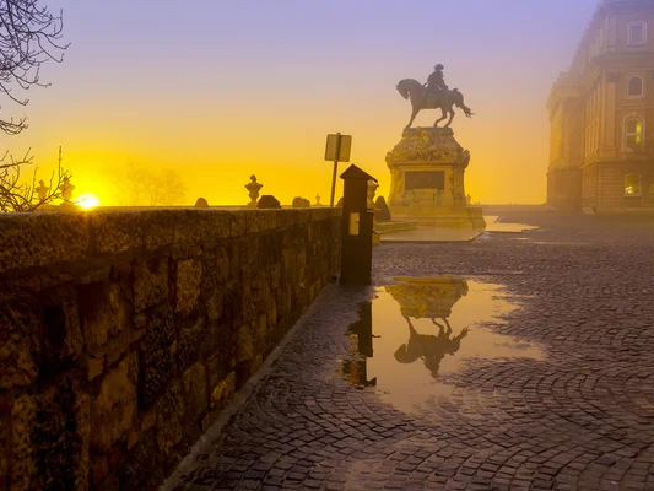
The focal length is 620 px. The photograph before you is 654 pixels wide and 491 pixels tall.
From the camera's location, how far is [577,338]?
22.0 ft

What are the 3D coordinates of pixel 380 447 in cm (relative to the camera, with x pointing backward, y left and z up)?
(-370, -32, -120)

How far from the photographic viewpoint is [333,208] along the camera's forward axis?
12148mm

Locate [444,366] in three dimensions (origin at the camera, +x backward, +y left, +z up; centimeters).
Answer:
(-560, -106, -109)

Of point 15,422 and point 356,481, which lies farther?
point 356,481

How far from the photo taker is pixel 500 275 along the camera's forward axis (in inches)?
499

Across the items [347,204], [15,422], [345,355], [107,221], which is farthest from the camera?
[347,204]

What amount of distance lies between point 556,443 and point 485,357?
2124mm

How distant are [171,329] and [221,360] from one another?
1.03 metres

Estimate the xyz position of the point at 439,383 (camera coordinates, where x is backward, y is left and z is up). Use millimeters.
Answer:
(-5046, -914, -1119)

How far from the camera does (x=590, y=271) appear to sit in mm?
13082

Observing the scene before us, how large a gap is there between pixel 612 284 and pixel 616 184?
179ft

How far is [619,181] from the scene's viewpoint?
60.0 meters

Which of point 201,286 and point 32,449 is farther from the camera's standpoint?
point 201,286

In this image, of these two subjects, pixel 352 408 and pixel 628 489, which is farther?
pixel 352 408

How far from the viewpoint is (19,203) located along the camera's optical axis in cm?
683

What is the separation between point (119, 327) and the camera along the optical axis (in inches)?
103

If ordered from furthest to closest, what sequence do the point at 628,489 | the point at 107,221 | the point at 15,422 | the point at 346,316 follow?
the point at 346,316
the point at 628,489
the point at 107,221
the point at 15,422

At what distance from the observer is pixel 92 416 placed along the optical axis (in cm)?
238

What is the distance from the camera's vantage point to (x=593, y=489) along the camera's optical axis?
3.16m

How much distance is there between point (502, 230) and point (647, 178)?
32994mm

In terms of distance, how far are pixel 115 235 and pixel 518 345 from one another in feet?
16.2

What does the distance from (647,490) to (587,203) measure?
6750 centimetres
